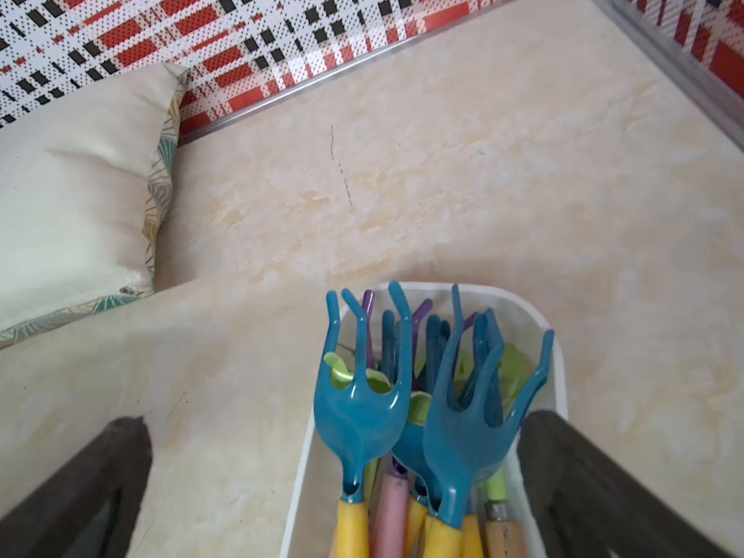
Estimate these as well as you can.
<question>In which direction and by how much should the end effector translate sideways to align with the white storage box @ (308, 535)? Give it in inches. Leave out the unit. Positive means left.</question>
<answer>0.6</answer>
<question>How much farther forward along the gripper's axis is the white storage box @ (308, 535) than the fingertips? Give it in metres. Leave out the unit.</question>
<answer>0.090</answer>
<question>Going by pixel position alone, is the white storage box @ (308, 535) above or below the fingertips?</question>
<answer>below</answer>
